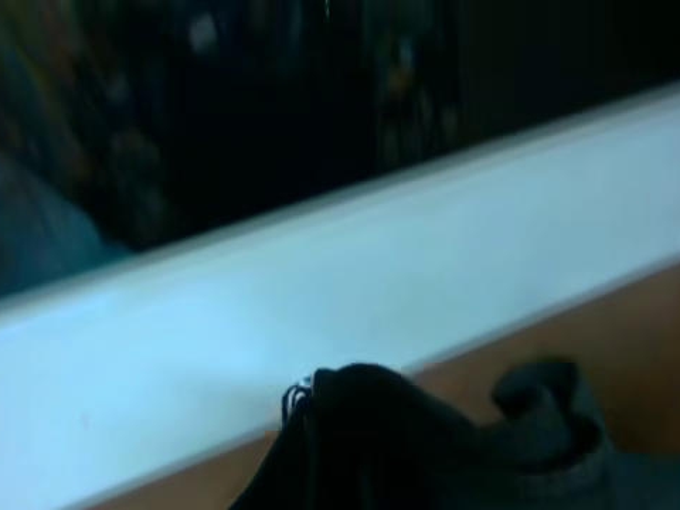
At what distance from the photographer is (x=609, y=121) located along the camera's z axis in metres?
0.81

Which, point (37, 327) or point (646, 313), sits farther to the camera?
point (646, 313)

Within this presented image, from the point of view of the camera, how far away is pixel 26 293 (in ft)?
2.08

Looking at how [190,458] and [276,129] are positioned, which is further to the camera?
[190,458]

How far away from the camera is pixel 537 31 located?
2.426 feet

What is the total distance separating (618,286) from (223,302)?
0.85m

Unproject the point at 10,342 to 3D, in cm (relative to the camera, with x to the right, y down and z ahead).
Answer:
(-44.3, 11.7, 60.8)

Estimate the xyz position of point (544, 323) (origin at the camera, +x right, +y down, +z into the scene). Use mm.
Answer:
(427, 143, 960)

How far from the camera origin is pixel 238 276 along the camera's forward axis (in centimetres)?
68.1

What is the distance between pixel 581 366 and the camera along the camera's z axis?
852mm

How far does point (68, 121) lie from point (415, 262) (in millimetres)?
545

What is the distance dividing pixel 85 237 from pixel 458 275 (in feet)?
1.98

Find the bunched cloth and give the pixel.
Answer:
[418, 446]

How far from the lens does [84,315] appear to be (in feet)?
2.06

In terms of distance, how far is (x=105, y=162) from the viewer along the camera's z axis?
0.60 m

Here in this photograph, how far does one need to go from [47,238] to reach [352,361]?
52.1cm

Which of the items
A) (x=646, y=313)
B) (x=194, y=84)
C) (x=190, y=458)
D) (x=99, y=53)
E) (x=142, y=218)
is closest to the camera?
(x=99, y=53)

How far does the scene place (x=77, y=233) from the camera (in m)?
0.63
